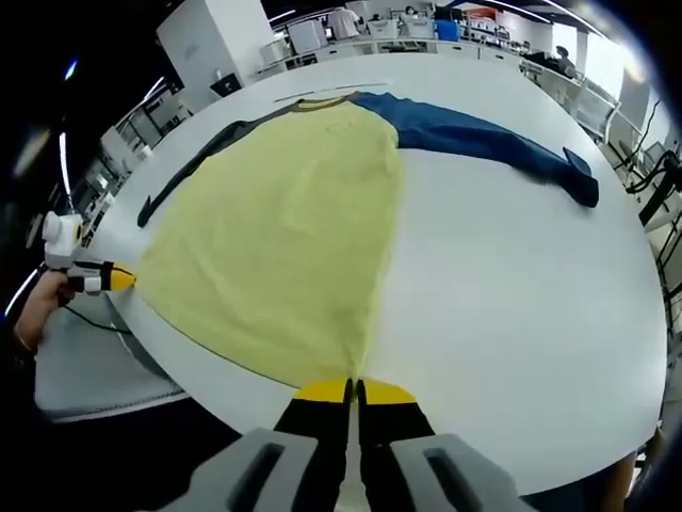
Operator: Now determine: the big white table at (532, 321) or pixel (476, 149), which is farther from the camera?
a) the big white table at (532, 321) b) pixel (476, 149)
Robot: b
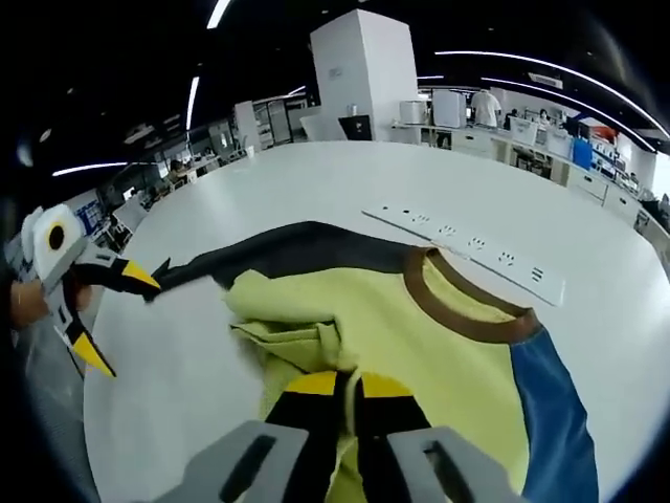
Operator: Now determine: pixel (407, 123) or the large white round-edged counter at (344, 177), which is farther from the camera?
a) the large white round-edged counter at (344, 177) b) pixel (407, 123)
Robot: b
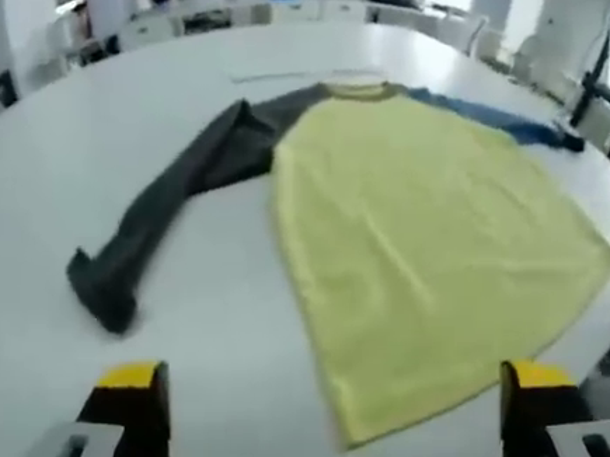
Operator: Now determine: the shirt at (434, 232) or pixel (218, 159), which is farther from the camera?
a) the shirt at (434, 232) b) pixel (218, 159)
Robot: b
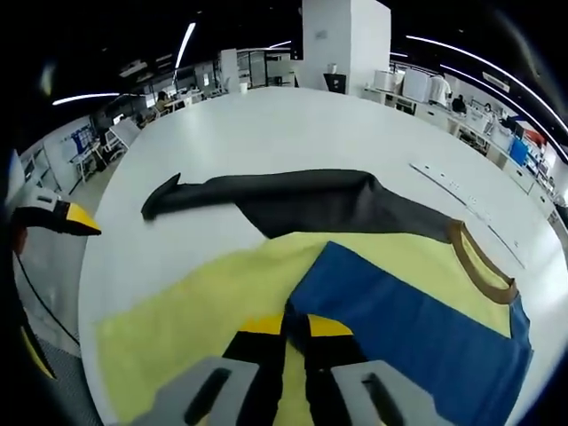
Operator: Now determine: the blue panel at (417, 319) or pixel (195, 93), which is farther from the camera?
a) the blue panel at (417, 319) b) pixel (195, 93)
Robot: b
